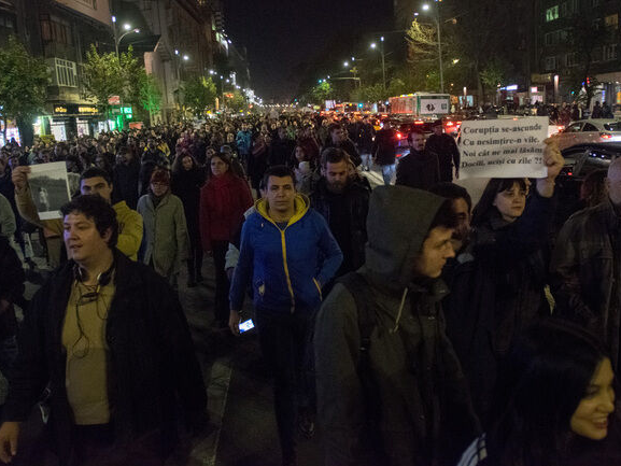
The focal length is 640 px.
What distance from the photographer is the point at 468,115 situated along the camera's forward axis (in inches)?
1449

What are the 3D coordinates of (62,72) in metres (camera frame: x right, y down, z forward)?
(-18.04, -11.68, 46.19)

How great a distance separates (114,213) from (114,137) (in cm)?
2637

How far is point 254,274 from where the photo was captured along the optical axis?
14.8ft

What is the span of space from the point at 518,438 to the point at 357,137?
25.6m

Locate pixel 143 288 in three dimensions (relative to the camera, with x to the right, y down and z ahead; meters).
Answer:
(-0.81, 0.27, 3.08)

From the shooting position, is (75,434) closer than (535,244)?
Yes

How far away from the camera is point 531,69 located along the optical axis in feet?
253

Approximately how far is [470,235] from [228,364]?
3229 mm

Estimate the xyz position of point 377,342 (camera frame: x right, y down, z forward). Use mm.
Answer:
(251, 414, 2418)

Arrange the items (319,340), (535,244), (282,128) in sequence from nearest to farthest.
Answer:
(319,340), (535,244), (282,128)

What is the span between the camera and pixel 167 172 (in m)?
6.72

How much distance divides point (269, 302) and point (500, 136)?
1.96m

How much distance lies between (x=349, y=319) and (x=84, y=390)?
1.39 meters

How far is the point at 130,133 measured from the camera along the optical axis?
3051cm

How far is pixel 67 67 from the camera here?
47347mm

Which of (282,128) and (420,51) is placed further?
(420,51)

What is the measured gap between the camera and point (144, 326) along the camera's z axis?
3.03m

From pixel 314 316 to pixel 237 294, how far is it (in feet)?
6.41

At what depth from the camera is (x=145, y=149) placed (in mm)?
16516

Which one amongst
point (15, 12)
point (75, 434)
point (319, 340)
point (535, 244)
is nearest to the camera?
point (319, 340)

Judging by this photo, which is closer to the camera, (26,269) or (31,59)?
(26,269)

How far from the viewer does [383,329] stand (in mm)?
2443
